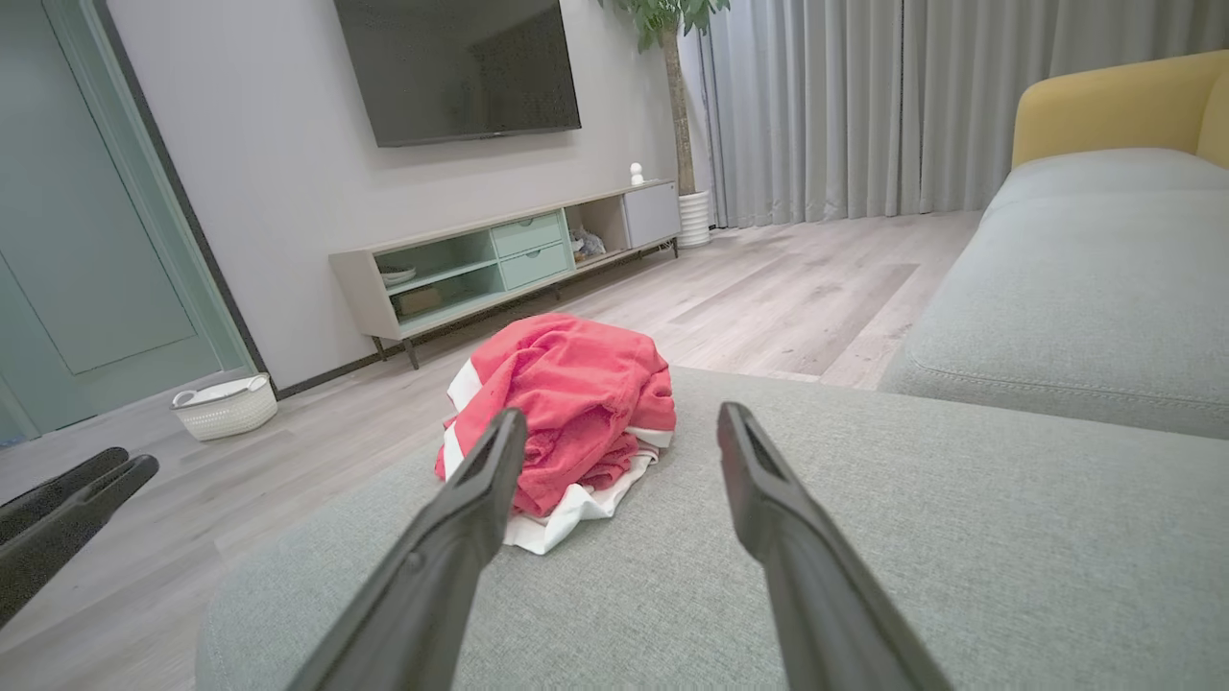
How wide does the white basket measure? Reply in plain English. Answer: I'd put it at 0.20 m.
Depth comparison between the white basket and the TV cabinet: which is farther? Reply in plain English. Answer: The TV cabinet is more distant.
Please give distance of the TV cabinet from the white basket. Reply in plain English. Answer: 1.20 m
